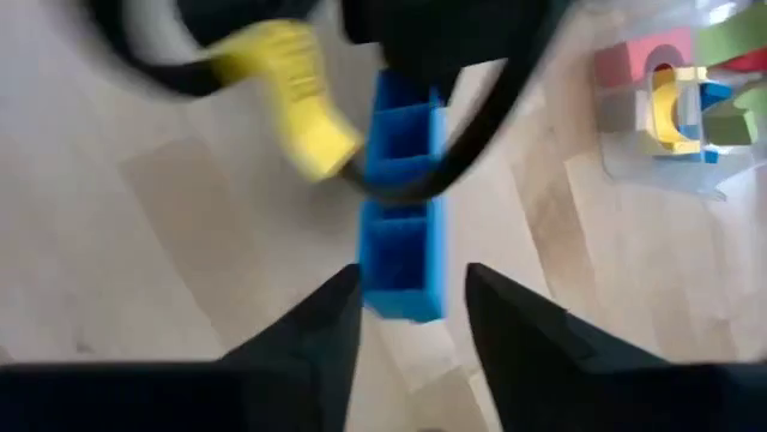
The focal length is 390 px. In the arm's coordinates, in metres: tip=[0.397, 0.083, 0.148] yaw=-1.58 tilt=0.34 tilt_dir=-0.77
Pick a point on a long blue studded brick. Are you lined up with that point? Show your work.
Long blue studded brick: at (403, 229)
Going straight down, the gripper lands at: (343, 218)
Offset right in the picture ~ 0.011 m
Offset up in the picture ~ 0.007 m (measured in the arm's xy plane; from this camera angle, the point appears below the landing spot)
Picture right, in the arm's axes = (cos(yaw), sin(yaw)) = (cos(-1.58), sin(-1.58)) = (-0.009, -1.000)
Picture up, in the arm's axes = (-sin(yaw), cos(yaw)) = (1.000, -0.009)
Move = offset right * picture right + offset up * picture up = 0.011 * (-0.009, -1.000) + 0.007 * (1.000, -0.009) = (0.007, -0.011) m
New position = tip + move = (0.397, 0.083) + (0.007, -0.011) = (0.404, 0.072) m
Length of the move = sqrt(0.007**2 + (-0.011)**2) = 0.013 m
Lined up (within 0.02 m)? 0.013 < 0.02, so yes
